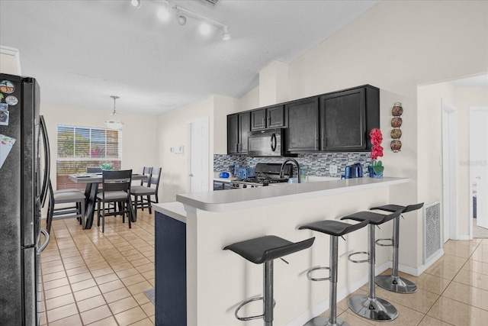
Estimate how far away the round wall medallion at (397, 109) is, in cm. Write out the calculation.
Opposite edges: (397, 102), (397, 116)
Physical size ≈ 15.7 cm
Apparent size = 116 - 102 = 14 px
Focal length ≈ 260 px
Depth = focal length · physical size / apparent size = 260 · 15.7 / 14 = 291.6 cm
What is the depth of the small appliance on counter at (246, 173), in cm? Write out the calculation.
Opposite edges: (235, 173), (255, 173)
Physical size ≈ 36.1 cm
Apparent size = 255 - 235 = 20 px
Depth = focal length · physical size / apparent size = 260 · 36.1 / 20 = 469.3 cm
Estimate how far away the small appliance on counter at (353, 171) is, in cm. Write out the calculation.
Opposite edges: (341, 175), (363, 173)
Physical size ≈ 25.9 cm
Apparent size = √((363 - 341)² + (175 - 173)²) = 22 px
Depth = focal length · physical size / apparent size = 260 · 25.9 / 22 = 306.1 cm
